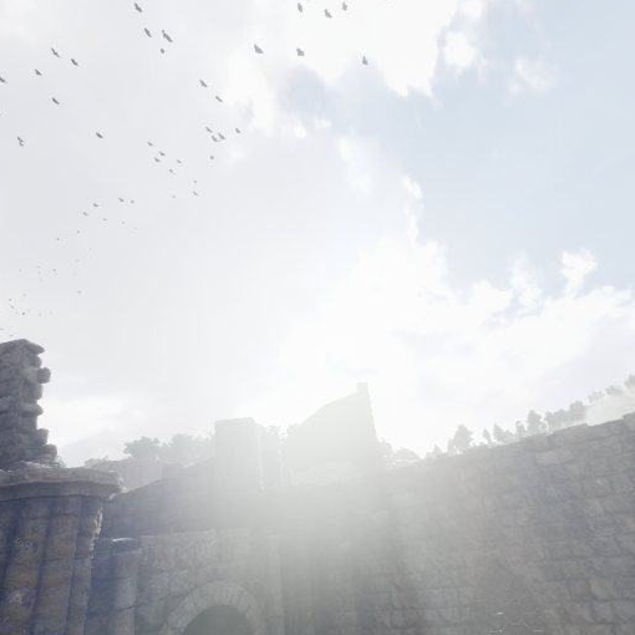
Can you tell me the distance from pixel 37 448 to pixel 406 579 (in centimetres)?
988

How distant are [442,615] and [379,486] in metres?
3.64

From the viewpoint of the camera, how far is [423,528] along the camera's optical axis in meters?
10.5

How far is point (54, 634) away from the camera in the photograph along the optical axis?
19.9ft

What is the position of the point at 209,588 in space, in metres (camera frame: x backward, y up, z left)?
(-8.90, -6.29, 2.45)

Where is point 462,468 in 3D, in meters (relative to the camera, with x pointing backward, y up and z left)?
(-10.53, -4.28, -4.08)

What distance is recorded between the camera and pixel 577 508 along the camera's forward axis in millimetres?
8704

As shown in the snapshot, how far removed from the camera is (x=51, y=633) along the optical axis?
19.9ft

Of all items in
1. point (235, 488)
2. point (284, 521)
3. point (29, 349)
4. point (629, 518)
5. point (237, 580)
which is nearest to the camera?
point (629, 518)

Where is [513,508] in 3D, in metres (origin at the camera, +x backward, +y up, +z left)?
(-9.45, -4.93, -5.03)

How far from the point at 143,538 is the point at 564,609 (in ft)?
30.8

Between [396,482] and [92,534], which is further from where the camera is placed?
[396,482]

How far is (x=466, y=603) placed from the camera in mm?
9201

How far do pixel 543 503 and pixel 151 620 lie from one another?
9104 millimetres

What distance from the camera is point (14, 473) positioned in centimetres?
672

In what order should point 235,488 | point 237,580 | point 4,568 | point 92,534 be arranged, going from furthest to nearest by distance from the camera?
point 235,488 > point 237,580 > point 92,534 > point 4,568

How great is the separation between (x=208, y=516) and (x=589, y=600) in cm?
1069

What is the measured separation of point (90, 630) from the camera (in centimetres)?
683

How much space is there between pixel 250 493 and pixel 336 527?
9.62 feet

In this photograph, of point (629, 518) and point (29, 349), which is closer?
point (629, 518)

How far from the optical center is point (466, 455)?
10.6 metres

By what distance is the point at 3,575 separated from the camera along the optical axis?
6263 millimetres
